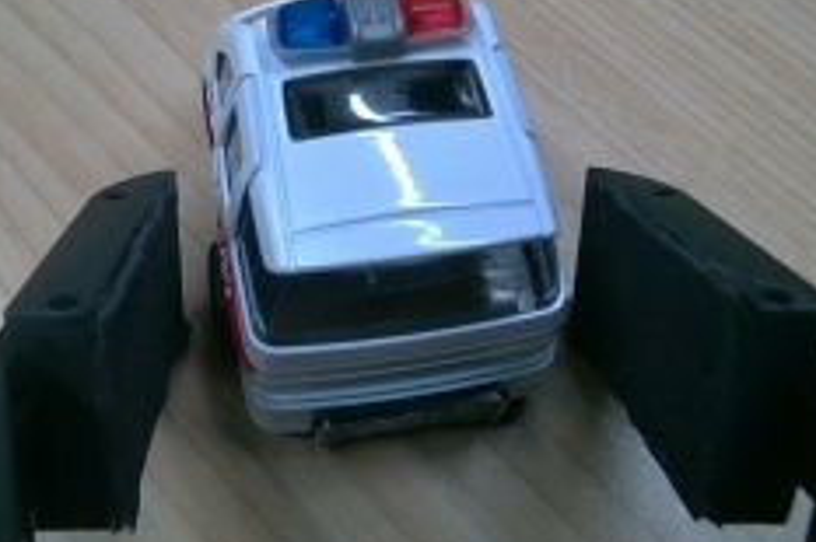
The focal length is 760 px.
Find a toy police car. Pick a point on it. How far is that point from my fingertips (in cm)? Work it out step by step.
Where the fingertips would meet: at (374, 216), depth: about 11.2 cm
Toy police car: at (390, 291), depth: about 8.5 cm
Forward = object depth - fingertip depth = 8.5 - 11.2 = -2.7 cm
Right of the fingertips: about 0.0 cm
Down from the fingertips: about 0.7 cm
Distance = sqrt(forward^2 + right^2 + down^2) = sqrt((-2.7)^2 + 0.0^2 + 0.7^2) = 2.8 cm
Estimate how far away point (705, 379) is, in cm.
6.8
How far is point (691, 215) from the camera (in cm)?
7.8
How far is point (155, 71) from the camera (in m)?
0.130
